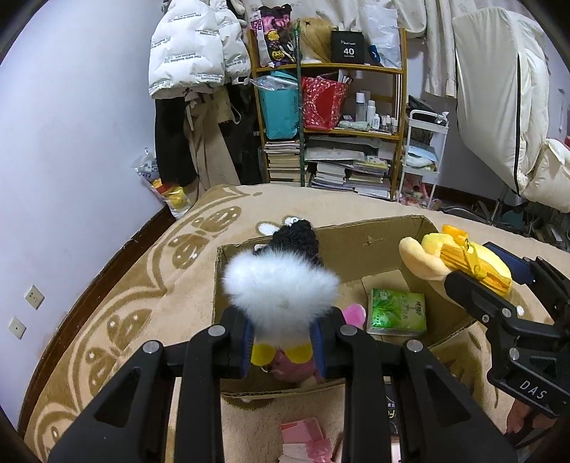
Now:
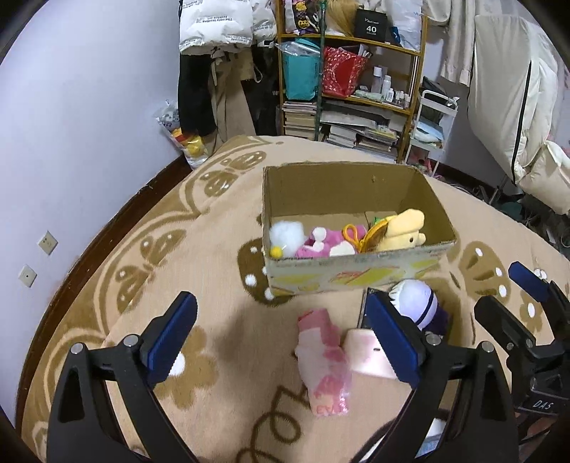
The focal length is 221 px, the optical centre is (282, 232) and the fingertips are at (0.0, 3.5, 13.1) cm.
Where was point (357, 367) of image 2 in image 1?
out of view
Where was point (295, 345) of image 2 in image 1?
[278, 454]
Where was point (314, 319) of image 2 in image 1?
[299, 431]
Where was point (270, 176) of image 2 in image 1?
[227, 257]
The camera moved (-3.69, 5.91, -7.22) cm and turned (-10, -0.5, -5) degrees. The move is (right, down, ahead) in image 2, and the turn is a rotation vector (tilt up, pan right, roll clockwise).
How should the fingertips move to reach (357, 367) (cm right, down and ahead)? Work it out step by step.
Match in image 1: out of view, so can't triangulate
Depth by eye: about 19.4 cm
Right of the camera: about 8.1 cm
Down from the camera: about 14.4 cm
From the fingertips = (right, down, depth) - fingertips = (8.1, 14.4, 19.4) - (0.0, 3.5, 13.1) = (8.1, 10.9, 6.3) cm
Between the fingers? no
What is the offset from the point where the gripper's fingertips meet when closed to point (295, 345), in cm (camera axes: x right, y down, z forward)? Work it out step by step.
Match in image 1: (278, 454)
Lens distortion: too large to triangulate
Depth by eye: about 25.4 cm
Right of the camera: about 1.7 cm
Down from the camera: about 14.3 cm
From the fingertips = (right, down, depth) - fingertips = (1.7, 14.3, 25.4) - (0.0, 3.5, 13.1) = (1.7, 10.8, 12.3) cm
Between the fingers? no
